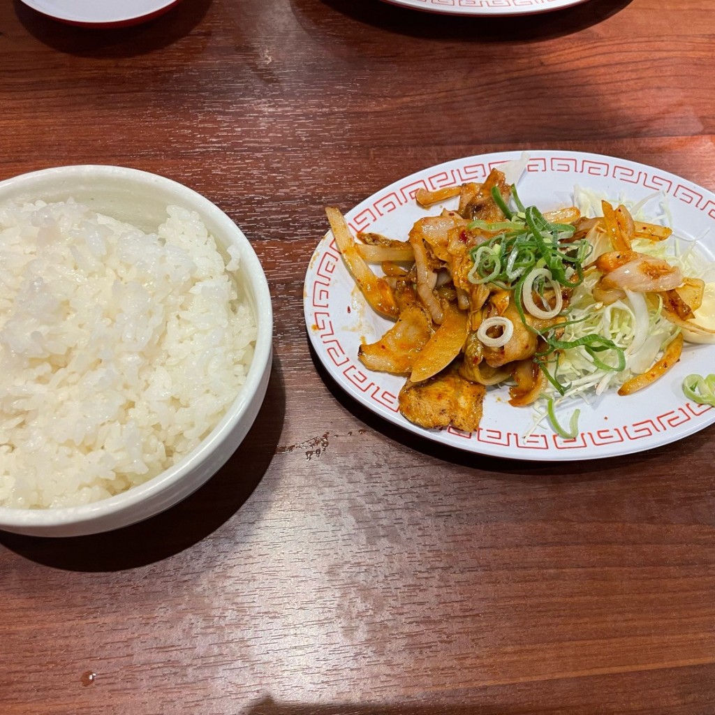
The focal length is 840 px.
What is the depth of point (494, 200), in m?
0.40
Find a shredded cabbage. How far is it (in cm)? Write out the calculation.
Position in the image: (616, 315)
Edge pixels: (563, 431), (665, 197)
Size in the image = sqrt((665 - 563)**2 + (431 - 197)**2) = 255 px
Actual size ~ 12.0 cm
Distance from the camera = focal length * actual size / size in the image = 840 * 12.0 / 255 = 39.5 cm
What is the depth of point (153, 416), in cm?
30.5
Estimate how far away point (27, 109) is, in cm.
45.2
